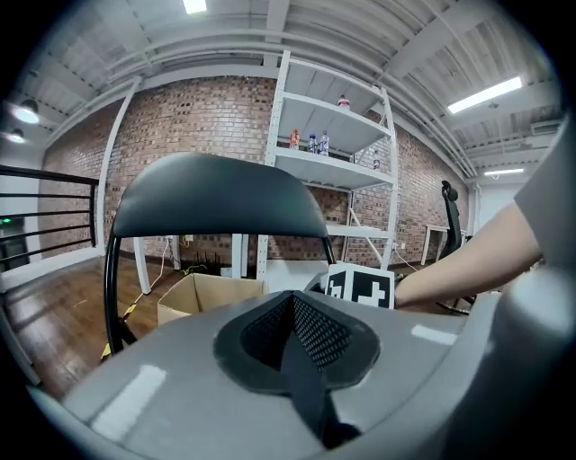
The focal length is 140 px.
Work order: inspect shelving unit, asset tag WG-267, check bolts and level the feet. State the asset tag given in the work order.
The asset tag in the work order is WG-267.

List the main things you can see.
There is a chair with a dark backrest, a white shelving unit with a few bottles, an open cardboard box, a person's arm, a black-and-white marker cube, a brick wall and a black railing.

the depth at point (222, 274), in cm? A rough figure will do.
120 cm.

Depth of the backrest at (211, 199) from the viewer, in cm? A rough figure will do.
23 cm.

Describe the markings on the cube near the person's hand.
Black-and-white blocky squares

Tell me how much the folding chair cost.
The photo can't show what the chair cost, so I can't tell.

